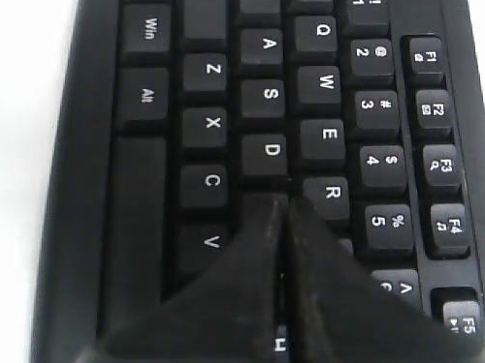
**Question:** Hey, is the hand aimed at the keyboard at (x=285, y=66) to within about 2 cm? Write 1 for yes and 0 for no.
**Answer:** 0

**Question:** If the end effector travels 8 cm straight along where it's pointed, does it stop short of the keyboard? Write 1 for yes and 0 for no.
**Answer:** 0

